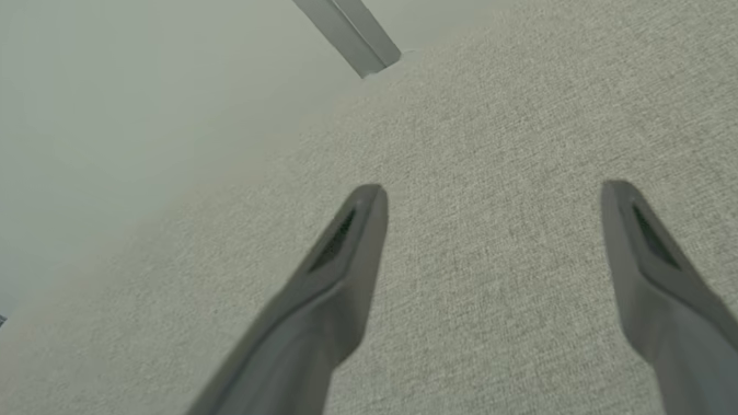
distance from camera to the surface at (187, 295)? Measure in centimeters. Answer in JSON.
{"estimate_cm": 37.1}
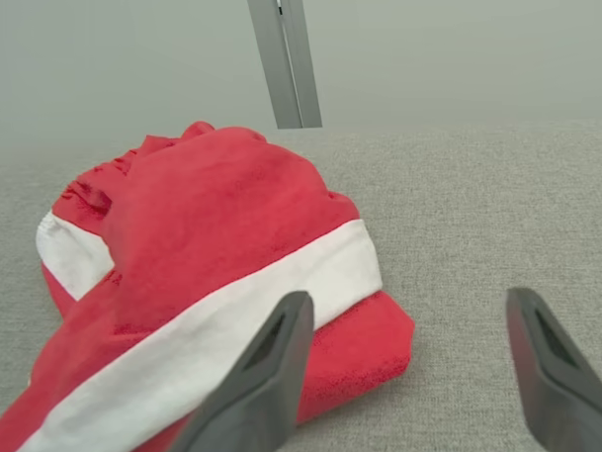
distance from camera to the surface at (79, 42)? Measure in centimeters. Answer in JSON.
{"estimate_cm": 80.0}
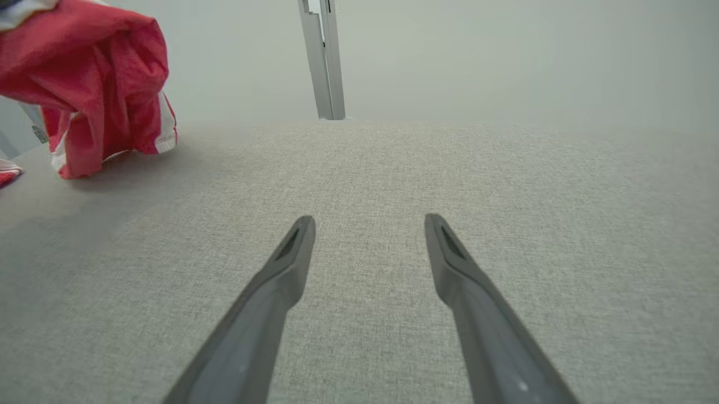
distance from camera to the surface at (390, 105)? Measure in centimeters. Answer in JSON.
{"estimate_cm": 66.4}
